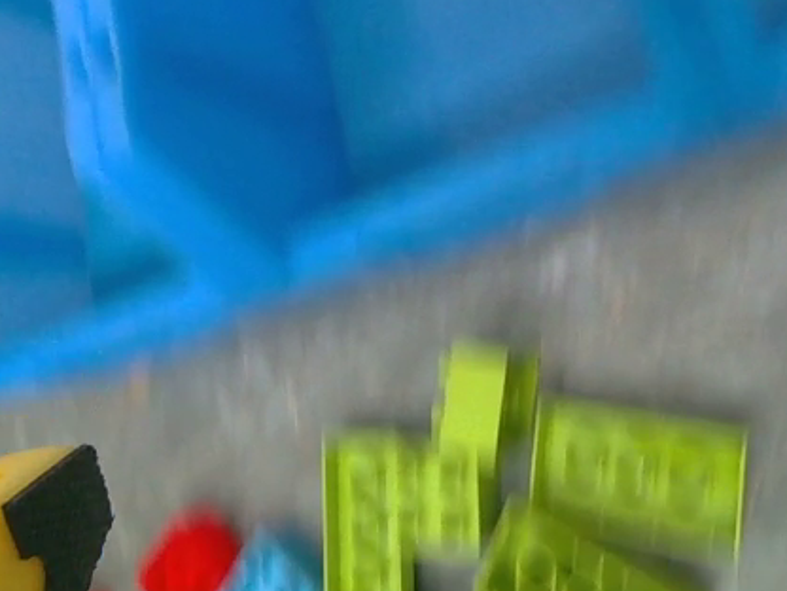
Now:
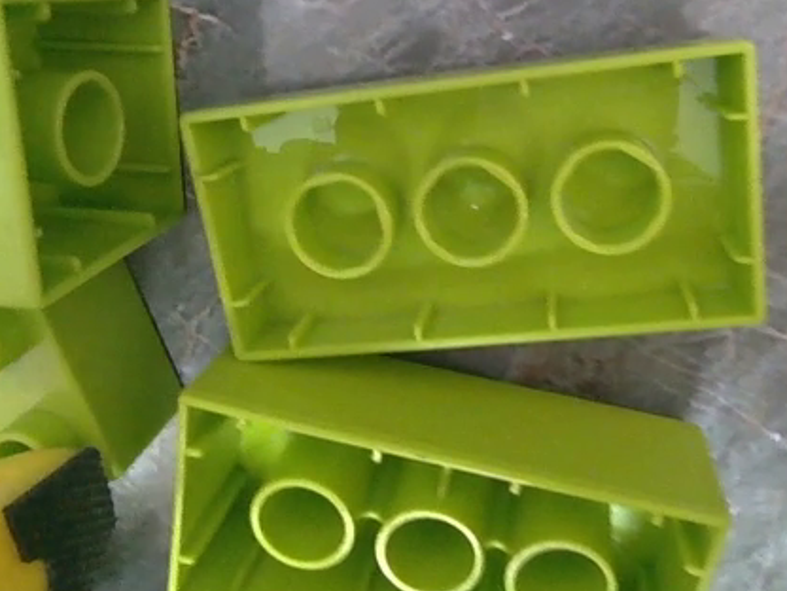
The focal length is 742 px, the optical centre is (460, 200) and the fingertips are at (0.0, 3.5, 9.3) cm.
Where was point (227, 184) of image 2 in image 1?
[545, 431]
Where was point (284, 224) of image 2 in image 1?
[562, 454]
